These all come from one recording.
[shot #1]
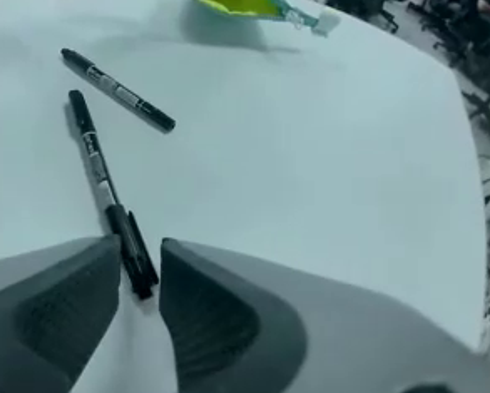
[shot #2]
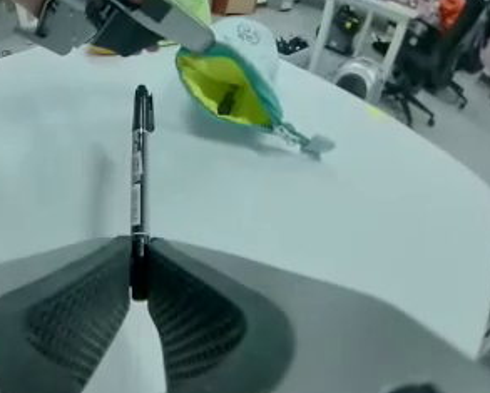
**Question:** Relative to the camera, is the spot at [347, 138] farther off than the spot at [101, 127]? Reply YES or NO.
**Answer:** YES.

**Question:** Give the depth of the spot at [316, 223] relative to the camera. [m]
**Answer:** 0.233 meters.

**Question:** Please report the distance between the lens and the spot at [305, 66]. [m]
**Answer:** 1.942 meters.

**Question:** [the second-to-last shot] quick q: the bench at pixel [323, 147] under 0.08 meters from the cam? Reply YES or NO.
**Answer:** NO.

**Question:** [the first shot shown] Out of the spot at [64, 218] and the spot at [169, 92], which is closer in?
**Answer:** The spot at [64, 218].

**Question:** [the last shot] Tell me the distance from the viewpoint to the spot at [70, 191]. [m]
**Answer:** 0.182 meters.

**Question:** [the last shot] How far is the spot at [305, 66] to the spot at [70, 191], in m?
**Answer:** 2.131 meters.

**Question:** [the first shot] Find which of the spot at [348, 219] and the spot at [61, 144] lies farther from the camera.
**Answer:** The spot at [348, 219].

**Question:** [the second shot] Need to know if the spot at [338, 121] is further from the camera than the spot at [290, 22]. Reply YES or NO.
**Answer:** NO.

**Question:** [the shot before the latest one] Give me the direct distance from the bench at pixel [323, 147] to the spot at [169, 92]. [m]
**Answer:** 0.125 meters.

